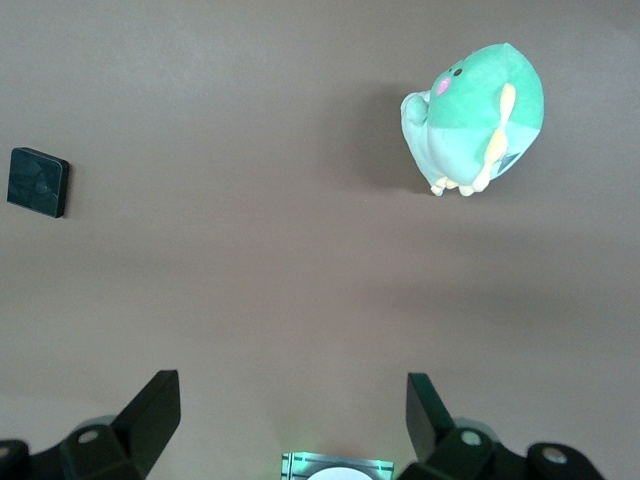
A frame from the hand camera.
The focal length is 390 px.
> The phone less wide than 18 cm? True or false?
true
